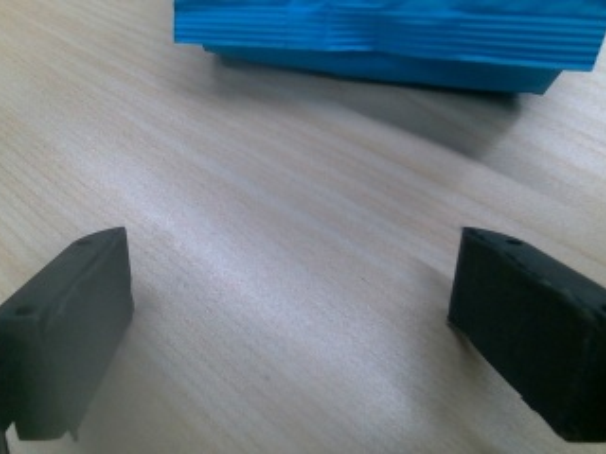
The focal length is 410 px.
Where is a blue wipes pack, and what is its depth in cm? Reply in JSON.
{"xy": [474, 44], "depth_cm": 10.5}
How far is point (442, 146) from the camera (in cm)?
12.7
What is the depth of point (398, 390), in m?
0.094
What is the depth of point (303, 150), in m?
0.127
